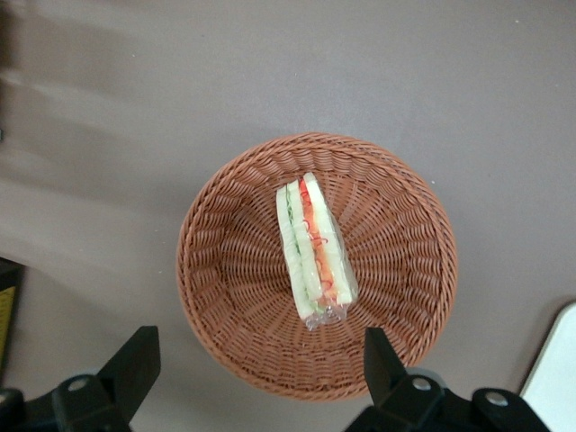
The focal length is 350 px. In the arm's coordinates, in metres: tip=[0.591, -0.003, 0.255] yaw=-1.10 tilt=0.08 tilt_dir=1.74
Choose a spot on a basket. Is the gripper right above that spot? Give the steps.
Basket: pixel (224, 270)
Where the gripper would land: (289, 253)
Offset right in the picture ≈ -0.083 m
Offset up in the picture ≈ -0.043 m
Picture right, in the arm's axes = (cos(yaw), sin(yaw)) = (cos(-1.10), sin(-1.10)) = (0.454, -0.891)
Picture up, in the arm's axes = (-sin(yaw), cos(yaw)) = (0.891, 0.454)
Move = offset right × picture right + offset up × picture up = -0.083 × (0.454, -0.891) + (-0.043) × (0.891, 0.454) = (-0.076, 0.054) m
Goal = tip + move = (0.591, -0.003) + (-0.076, 0.054) = (0.515, 0.051) m
Distance to move = √((-0.076)² + 0.054²) = 0.093 m
Lined up (within 0.02 m)? 0.093 ≥ 0.02, so no
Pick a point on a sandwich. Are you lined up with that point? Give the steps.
Sandwich: pixel (312, 249)
Where the gripper would land: (289, 253)
Offset right in the picture ≈ 0.021 m
Offset up in the picture ≈ 0.004 m
Picture right, in the arm's axes = (cos(yaw), sin(yaw)) = (cos(-1.10), sin(-1.10)) = (0.454, -0.891)
Picture up, in the arm's axes = (-sin(yaw), cos(yaw)) = (0.891, 0.454)
Move = offset right × picture right + offset up × picture up = 0.021 × (0.454, -0.891) + 0.004 × (0.891, 0.454) = (0.013, -0.017) m
Goal = tip + move = (0.591, -0.003) + (0.013, -0.017) = (0.604, -0.020) m
Distance to move = √(0.013² + (-0.017)²) = 0.021 m
Lined up (within 0.02 m)? 0.021 ≥ 0.02, so no
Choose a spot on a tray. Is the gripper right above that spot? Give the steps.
Tray: pixel (553, 382)
Where the gripper would land: (289, 253)
Offset right in the picture ≈ 0.314 m
Offset up in the picture ≈ -0.184 m
Picture right, in the arm's axes = (cos(yaw), sin(yaw)) = (cos(-1.10), sin(-1.10)) = (0.454, -0.891)
Picture up, in the arm's axes = (-sin(yaw), cos(yaw)) = (0.891, 0.454)
Move = offset right × picture right + offset up × picture up = 0.314 × (0.454, -0.891) + (-0.184) × (0.891, 0.454) = (-0.021, -0.363) m
Goal = tip + move = (0.591, -0.003) + (-0.021, -0.363) = (0.570, -0.366) m
Distance to move = √((-0.021)² + (-0.363)²) = 0.364 m
Lined up (within 0.02 m)? 0.364 ≥ 0.02, so no
